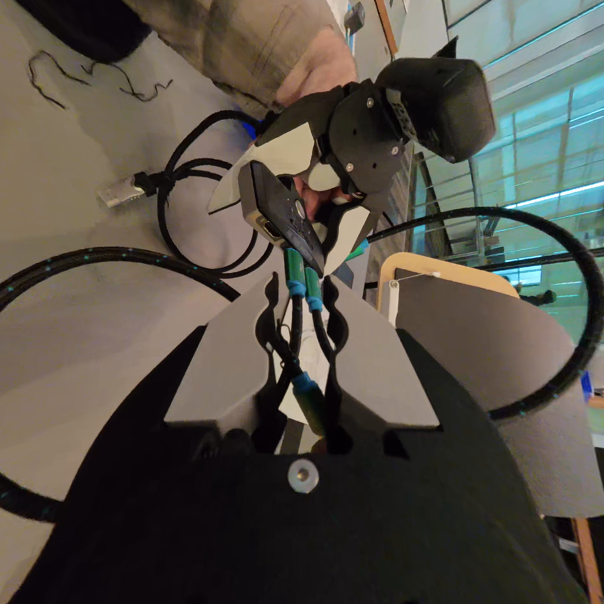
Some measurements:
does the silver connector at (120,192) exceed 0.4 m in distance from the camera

nope

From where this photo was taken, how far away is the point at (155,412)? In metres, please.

Along the camera's viewing axis, the point at (155,412) is 0.065 m out.

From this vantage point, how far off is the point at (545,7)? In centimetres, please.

The point at (545,7) appears at a camera distance of 320.9 cm.

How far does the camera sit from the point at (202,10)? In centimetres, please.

The point at (202,10) is at a depth of 20.4 cm.

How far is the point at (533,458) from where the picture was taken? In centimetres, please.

In this image, the depth of the point at (533,458) is roughly 32.7 cm.

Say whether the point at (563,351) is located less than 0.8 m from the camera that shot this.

yep

